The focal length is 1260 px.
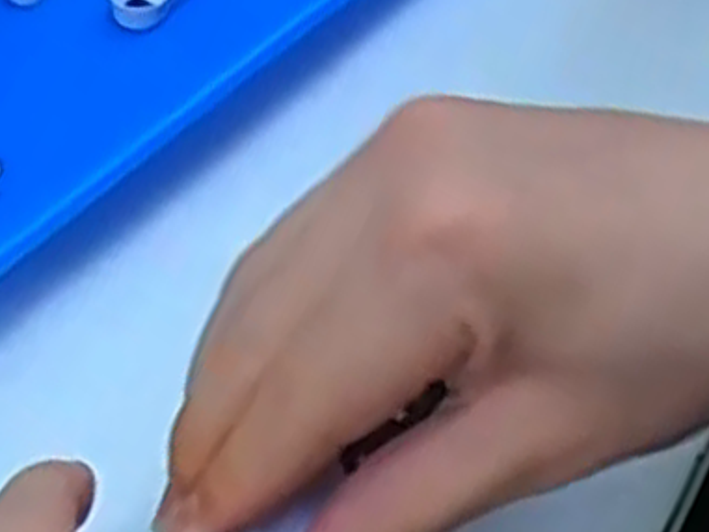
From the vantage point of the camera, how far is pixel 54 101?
1.330 ft

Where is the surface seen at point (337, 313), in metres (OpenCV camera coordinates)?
(-0.003, 0.008, 0.225)

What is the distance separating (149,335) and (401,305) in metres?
0.170

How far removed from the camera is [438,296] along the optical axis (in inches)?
8.65

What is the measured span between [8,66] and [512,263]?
25.2 centimetres

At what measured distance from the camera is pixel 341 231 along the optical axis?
9.07 inches

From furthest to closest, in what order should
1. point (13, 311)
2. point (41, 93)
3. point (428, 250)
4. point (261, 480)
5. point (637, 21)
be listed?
point (637, 21)
point (41, 93)
point (13, 311)
point (261, 480)
point (428, 250)

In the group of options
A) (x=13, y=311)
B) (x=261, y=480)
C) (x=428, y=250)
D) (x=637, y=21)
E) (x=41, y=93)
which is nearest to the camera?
(x=428, y=250)

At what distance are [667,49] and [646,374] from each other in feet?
0.798

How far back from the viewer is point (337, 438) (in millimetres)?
238

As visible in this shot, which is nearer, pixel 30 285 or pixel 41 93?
pixel 30 285

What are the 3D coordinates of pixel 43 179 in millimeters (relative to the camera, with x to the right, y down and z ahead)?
(-95, -26, 382)

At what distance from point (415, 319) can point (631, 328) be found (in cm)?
3.9

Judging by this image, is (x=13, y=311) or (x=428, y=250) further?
(x=13, y=311)

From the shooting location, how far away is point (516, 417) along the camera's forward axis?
23.9 cm

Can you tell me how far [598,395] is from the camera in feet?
0.761

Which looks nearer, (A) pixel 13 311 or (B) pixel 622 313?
(B) pixel 622 313

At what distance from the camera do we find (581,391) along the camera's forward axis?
232 millimetres

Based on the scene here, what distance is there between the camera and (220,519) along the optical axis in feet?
0.812

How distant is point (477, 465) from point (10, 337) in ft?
0.545

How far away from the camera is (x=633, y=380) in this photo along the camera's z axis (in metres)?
0.232

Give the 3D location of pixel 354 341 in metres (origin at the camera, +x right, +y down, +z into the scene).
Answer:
(0.000, 0.014, 0.226)
